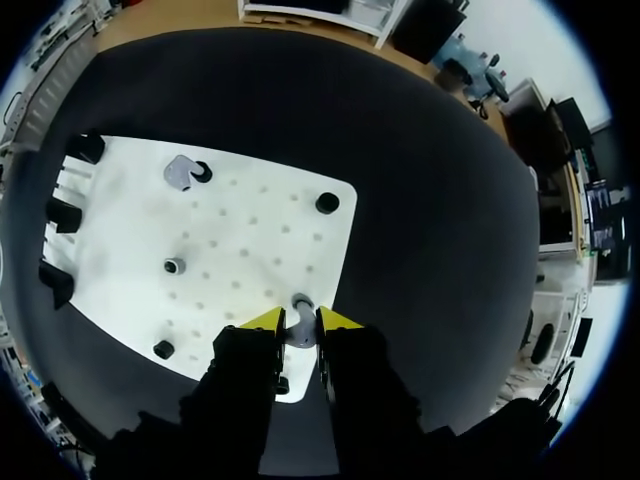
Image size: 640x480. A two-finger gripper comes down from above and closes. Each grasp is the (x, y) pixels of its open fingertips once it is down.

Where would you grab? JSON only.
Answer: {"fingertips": [[156, 203], [237, 155]]}

